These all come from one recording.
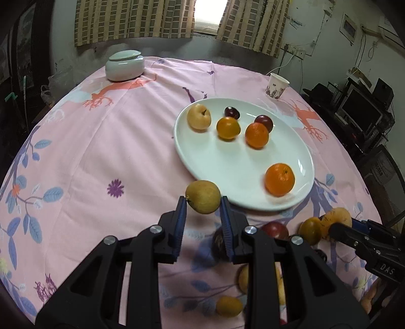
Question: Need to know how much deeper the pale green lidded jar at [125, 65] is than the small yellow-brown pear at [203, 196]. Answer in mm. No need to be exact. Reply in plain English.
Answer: The pale green lidded jar at [125, 65] is farther by 248 mm.

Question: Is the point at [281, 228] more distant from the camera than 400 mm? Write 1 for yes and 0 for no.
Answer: 0

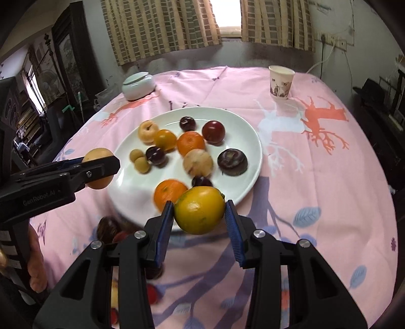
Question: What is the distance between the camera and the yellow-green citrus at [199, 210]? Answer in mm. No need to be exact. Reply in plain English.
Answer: Somewhere near 103 mm.

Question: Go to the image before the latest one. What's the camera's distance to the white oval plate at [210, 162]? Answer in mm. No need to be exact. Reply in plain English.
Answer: The camera is 230 mm from the white oval plate at [210, 162].

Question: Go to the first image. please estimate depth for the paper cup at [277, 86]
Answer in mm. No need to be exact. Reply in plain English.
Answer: That's 421 mm.

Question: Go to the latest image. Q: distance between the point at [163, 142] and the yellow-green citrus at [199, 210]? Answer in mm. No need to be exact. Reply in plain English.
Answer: approx 183 mm

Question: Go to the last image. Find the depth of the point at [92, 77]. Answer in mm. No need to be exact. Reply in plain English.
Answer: 1151 mm from the camera.

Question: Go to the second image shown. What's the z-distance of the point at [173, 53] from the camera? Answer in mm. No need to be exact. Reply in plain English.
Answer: Depth: 970 mm.

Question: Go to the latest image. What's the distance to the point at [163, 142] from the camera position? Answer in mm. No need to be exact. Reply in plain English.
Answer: Somewhere near 260 mm.

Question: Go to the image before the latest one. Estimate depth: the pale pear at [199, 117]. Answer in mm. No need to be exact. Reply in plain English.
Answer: It's 249 mm away.

